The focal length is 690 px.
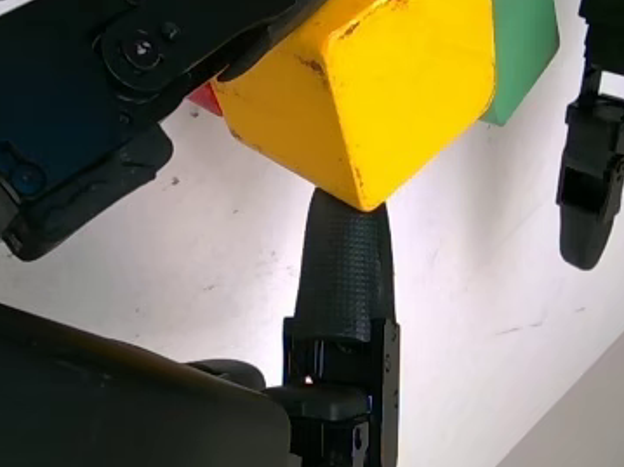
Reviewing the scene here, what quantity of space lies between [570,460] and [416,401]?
358 millimetres

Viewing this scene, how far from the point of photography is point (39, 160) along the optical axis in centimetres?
7.8

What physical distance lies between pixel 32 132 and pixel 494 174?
1.187ft

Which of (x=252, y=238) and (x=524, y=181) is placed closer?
(x=252, y=238)

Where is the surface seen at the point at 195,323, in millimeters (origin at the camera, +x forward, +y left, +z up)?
(280, 49, -37)

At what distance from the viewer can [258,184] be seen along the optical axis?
0.890 feet

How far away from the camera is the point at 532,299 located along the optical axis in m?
0.550

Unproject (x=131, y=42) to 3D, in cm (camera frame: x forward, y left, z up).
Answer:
(8.6, 2.3, 2.5)

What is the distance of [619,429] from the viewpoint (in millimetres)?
782

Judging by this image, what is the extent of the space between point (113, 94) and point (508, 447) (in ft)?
2.282

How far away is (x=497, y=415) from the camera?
2.050 feet

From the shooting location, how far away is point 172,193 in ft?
0.790

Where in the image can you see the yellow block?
[383,63]

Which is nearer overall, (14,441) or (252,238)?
(14,441)

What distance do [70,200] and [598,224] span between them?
282 mm

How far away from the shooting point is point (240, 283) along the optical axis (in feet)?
0.952

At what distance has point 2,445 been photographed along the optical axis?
59mm

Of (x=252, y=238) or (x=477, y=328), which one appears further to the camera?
(x=477, y=328)
